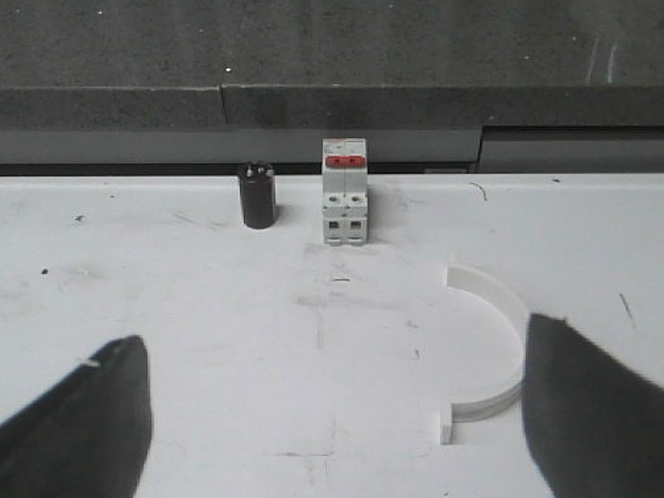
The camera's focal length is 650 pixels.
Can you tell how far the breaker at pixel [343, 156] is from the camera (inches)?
19.9in
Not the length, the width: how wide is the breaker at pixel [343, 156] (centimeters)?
3.4cm
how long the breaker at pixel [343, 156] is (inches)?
3.3in
